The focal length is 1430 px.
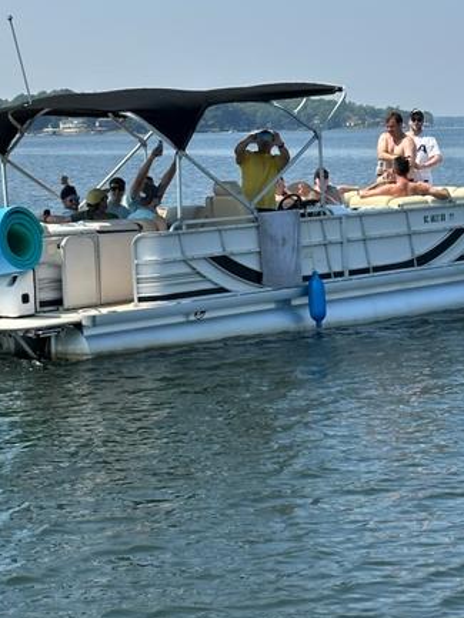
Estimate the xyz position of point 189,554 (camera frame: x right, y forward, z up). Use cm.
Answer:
(-29, 962, -165)

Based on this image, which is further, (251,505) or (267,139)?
(267,139)

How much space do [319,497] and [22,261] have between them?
6.11 metres

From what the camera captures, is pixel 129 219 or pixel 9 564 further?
pixel 129 219

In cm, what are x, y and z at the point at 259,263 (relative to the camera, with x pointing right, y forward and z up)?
(34, 1790, 57)

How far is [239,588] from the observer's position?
8955 mm

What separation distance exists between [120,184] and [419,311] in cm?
462

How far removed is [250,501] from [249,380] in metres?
4.83

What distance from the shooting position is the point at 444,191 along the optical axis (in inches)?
795

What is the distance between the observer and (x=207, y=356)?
55.7 feet

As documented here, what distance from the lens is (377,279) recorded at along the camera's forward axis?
19.2m

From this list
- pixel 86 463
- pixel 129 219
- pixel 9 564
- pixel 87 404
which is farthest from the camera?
pixel 129 219

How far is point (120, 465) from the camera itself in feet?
39.6

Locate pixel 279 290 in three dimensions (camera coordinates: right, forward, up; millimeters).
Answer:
(590, 17945, 233)

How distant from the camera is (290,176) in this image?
71246mm

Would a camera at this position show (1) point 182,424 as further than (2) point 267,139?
No

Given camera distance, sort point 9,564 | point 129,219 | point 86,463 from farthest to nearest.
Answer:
point 129,219
point 86,463
point 9,564

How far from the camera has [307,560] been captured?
371 inches

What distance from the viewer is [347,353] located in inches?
679

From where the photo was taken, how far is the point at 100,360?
16.6 metres

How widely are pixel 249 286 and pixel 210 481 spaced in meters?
6.58

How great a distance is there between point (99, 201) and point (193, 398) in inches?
153

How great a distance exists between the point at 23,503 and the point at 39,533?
828 mm
